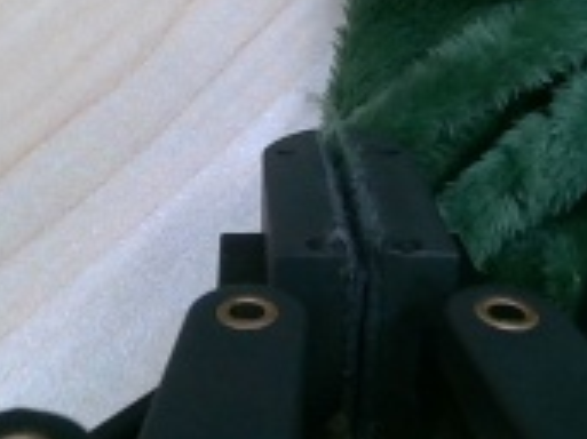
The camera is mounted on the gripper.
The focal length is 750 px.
larger camera distance the plush at (499, 80) or the spot at (101, 135): the spot at (101, 135)
distance camera to the spot at (242, 111): 141 mm
depth difference (the spot at (238, 22) farther than the spot at (341, 262)): 69 mm
the spot at (344, 389) depth (from camera): 83 mm
the spot at (187, 166) depth: 136 mm
spatial distance the plush at (499, 80) to the spot at (341, 262): 39 mm
point-to-point distance the spot at (238, 22)–the spot at (242, 111): 21 mm
Distance (the spot at (187, 166), the spot at (101, 135)): 18 mm
